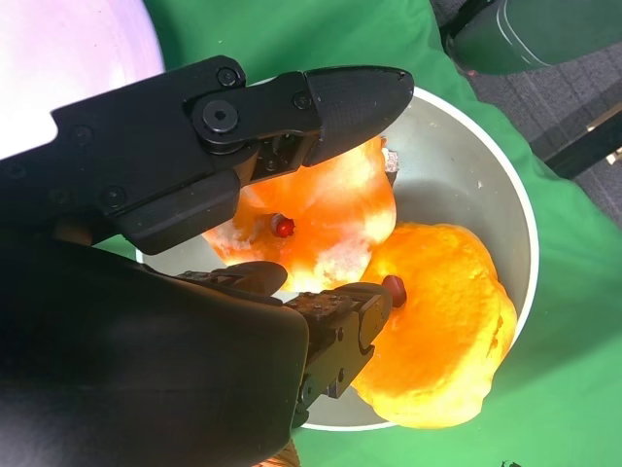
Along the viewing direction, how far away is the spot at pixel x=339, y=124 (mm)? Approximately 88 mm
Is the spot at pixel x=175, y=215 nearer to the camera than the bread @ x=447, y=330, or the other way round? The spot at pixel x=175, y=215
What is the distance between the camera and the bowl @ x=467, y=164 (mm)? Approximately 187 mm
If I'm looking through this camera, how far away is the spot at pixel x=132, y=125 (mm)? Approximately 71 mm
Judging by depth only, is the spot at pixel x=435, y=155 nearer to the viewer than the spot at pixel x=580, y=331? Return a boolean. True
